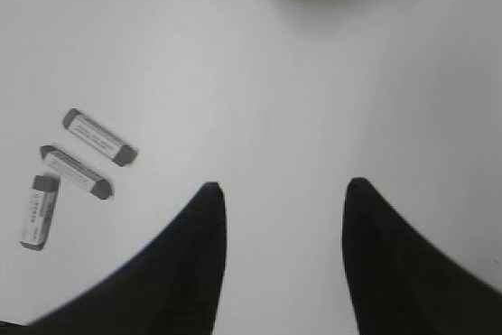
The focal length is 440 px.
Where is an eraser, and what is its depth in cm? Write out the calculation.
Location: (77, 123)
Opposite edges: (65, 114), (132, 161)
Size in pixels = √((132 − 65)² + (161 − 114)²) = 82 px
Actual size ≈ 6.4 cm
Depth = focal length × actual size / size in pixels = 440 × 6.4 / 82 = 34.3 cm
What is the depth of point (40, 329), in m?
0.061
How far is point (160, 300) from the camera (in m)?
0.069
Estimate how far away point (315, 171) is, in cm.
37.0
